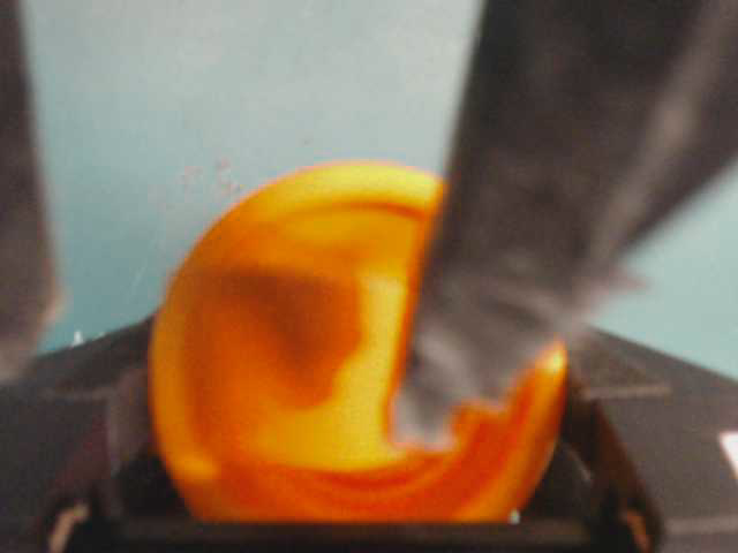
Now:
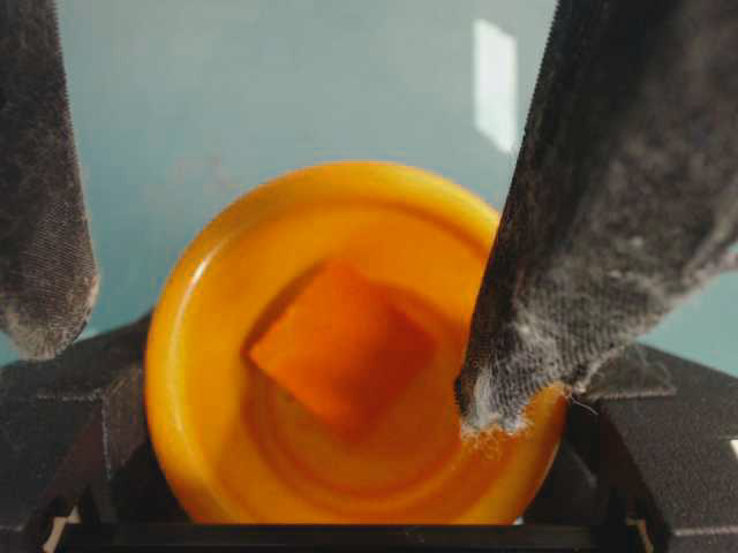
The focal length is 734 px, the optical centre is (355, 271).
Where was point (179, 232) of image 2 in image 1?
[184, 234]
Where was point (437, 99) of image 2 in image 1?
[440, 103]
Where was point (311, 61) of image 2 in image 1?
[316, 66]
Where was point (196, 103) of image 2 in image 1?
[202, 107]
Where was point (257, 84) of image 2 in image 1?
[262, 88]
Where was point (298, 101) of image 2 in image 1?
[302, 106]
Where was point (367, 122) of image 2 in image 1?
[370, 126]
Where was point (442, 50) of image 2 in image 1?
[444, 54]
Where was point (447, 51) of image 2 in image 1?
[450, 56]
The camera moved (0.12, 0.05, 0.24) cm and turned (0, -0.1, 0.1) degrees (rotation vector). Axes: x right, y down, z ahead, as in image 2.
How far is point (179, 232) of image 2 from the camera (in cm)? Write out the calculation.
Same point in image 1: (184, 234)
Lens distortion: small
Corrected for the turn = (184, 234) rotated by (0, 0.1, -0.1) degrees = (185, 234)
Shift in x = 185 - 179 = 6 px, too small to triangulate
Depth: about 20.2 cm
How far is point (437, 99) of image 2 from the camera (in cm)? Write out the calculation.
Same point in image 1: (440, 103)
Lens distortion: small
Corrected for the turn = (440, 103) rotated by (0, 0.1, -0.1) degrees = (441, 103)
Shift in x = 441 - 437 = 4 px, too small to triangulate
Depth: about 21.8 cm
